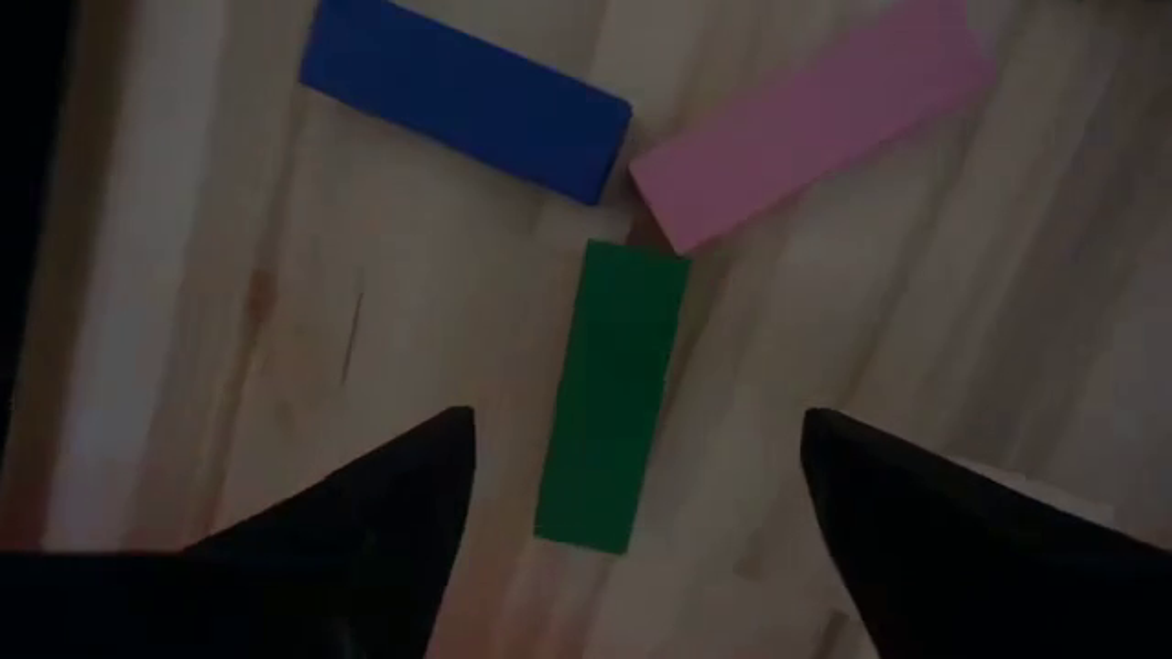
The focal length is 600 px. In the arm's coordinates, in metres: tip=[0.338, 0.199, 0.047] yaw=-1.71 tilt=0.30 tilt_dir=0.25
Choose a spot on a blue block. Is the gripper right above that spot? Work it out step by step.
Blue block: at (466, 96)
Spot straight below the gripper: (649, 407)
Gap right in the picture ≈ -0.041 m
Gap up in the picture ≈ 0.071 m
Picture right, in the arm's axes = (cos(yaw), sin(yaw)) = (cos(-1.71), sin(-1.71)) = (-0.139, -0.990)
Picture up, in the arm's axes = (-sin(yaw), cos(yaw)) = (0.990, -0.139)
Move = gap right · picture right + gap up · picture up = -0.041 · (-0.139, -0.990) + 0.071 · (0.990, -0.139) = (0.076, 0.031) m
Target = tip + move = (0.338, 0.199) + (0.076, 0.031) = (0.414, 0.230) m
Distance to move = √(0.076² + 0.031²) = 0.082 m
Lined up (within 0.02 m)? 0.082 ≥ 0.02, so no
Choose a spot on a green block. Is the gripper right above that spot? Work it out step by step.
Green block: at (614, 396)
Spot straight below the gripper: (649, 407)
Gap right in the picture ≈ -0.008 m
Gap up in the picture ≈ 0.002 m
Picture right, in the arm's axes = (cos(yaw), sin(yaw)) = (cos(-1.71), sin(-1.71)) = (-0.139, -0.990)
Picture up, in the arm's axes = (-sin(yaw), cos(yaw)) = (0.990, -0.139)
Move = gap right · picture right + gap up · picture up = -0.008 · (-0.139, -0.990) + 0.002 · (0.990, -0.139) = (0.003, 0.008) m
Target = tip + move = (0.338, 0.199) + (0.003, 0.008) = (0.341, 0.207) m
Distance to move = √(0.003² + 0.008²) = 0.009 m
Lined up (within 0.02 m)? 0.009 < 0.02, so yes
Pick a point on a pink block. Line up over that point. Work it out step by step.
Pink block: at (817, 119)
Spot straight below the gripper: (649, 407)
Gap right in the picture ≈ 0.037 m
Gap up in the picture ≈ 0.064 m
Picture right, in the arm's axes = (cos(yaw), sin(yaw)) = (cos(-1.71), sin(-1.71)) = (-0.139, -0.990)
Picture up, in the arm's axes = (-sin(yaw), cos(yaw)) = (0.990, -0.139)
Move = gap right · picture right + gap up · picture up = 0.037 · (-0.139, -0.990) + 0.064 · (0.990, -0.139) = (0.058, -0.046) m
Target = tip + move = (0.338, 0.199) + (0.058, -0.046) = (0.396, 0.153) m
Distance to move = √(0.058² + (-0.046)²) = 0.074 m
Already lined up (within 0.02 m)? 0.074 ≥ 0.02, so no
